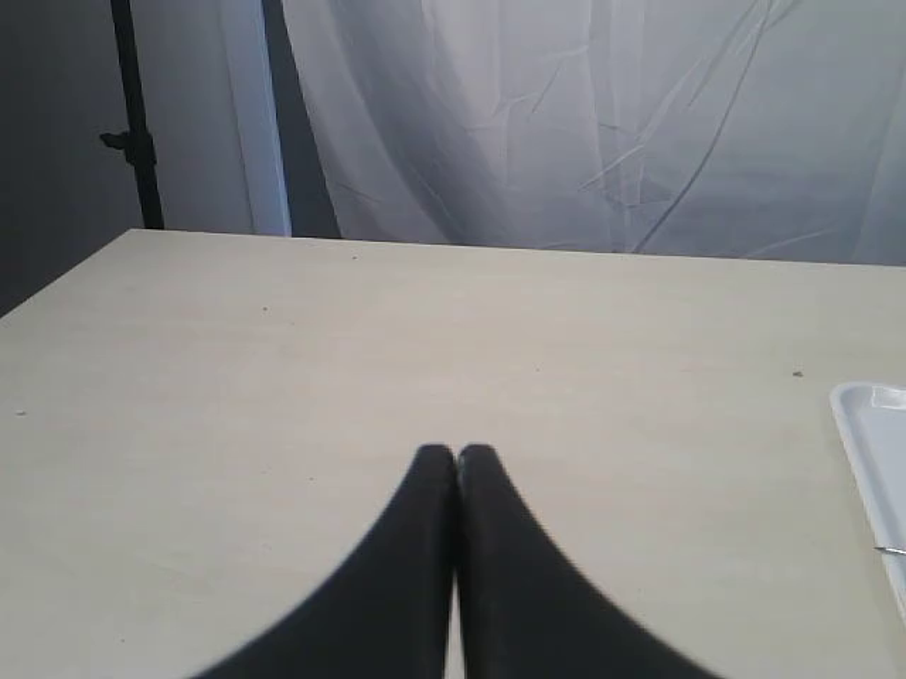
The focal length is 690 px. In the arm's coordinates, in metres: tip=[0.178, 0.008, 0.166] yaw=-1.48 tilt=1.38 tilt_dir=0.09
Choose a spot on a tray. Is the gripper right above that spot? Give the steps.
Tray: at (871, 425)
Spot straight below the gripper: below the picture
Error right in the picture: about 0.268 m
Error up in the picture: about 0.256 m
Picture right, in the arm's axes = (cos(yaw), sin(yaw)) = (cos(-1.48), sin(-1.48)) = (0.091, -0.996)
Picture up, in the arm's axes = (-sin(yaw), cos(yaw)) = (0.996, 0.091)
Move = error right * picture right + error up * picture up = 0.268 * (0.091, -0.996) + 0.256 * (0.996, 0.091) = (0.279, -0.244) m
New position = tip + move = (0.178, 0.008) + (0.279, -0.244) = (0.457, -0.236) m
Length of the move = sqrt(0.279^2 + (-0.244)^2) = 0.371 m
Lined up (within 0.02 m)? 0.371 >= 0.02, so no
